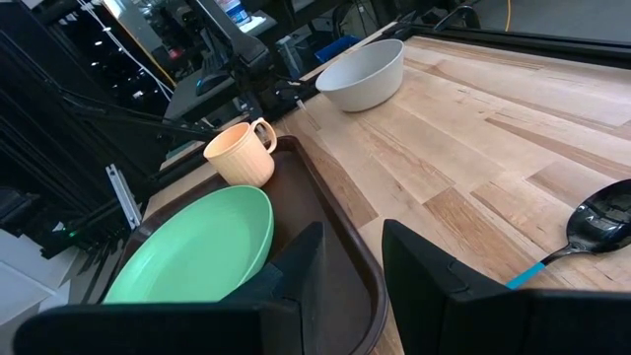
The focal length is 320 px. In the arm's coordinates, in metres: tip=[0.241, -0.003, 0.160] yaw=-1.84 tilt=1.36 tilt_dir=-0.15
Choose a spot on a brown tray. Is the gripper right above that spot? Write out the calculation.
Brown tray: at (353, 305)
Spot straight below the gripper: below the picture
Error right in the picture ≈ -0.072 m
Error up in the picture ≈ 0.094 m
Picture right, in the arm's axes = (cos(yaw), sin(yaw)) = (cos(-1.84), sin(-1.84)) = (-0.266, -0.964)
Picture up, in the arm's axes = (-sin(yaw), cos(yaw)) = (0.964, -0.266)
Move = error right × picture right + error up × picture up = -0.072 × (-0.266, -0.964) + 0.094 × (0.964, -0.266) = (0.110, 0.044) m
Target = tip + move = (0.241, -0.003) + (0.110, 0.044) = (0.351, 0.041) m
Distance to move = √(0.110² + 0.044²) = 0.118 m
Lined up (within 0.02 m)? 0.118 ≥ 0.02, so no
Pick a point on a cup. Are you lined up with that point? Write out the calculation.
Cup: at (235, 152)
Spot straight below the gripper: below the picture
Error right in the picture ≈ -0.201 m
Error up in the picture ≈ 0.335 m
Picture right, in the arm's axes = (cos(yaw), sin(yaw)) = (cos(-1.84), sin(-1.84)) = (-0.266, -0.964)
Picture up, in the arm's axes = (-sin(yaw), cos(yaw)) = (0.964, -0.266)
Move = error right × picture right + error up × picture up = -0.201 × (-0.266, -0.964) + 0.335 × (0.964, -0.266) = (0.376, 0.105) m
Target = tip + move = (0.241, -0.003) + (0.376, 0.105) = (0.617, 0.102) m
Distance to move = √(0.376² + 0.105²) = 0.390 m
Lined up (within 0.02 m)? 0.390 ≥ 0.02, so no
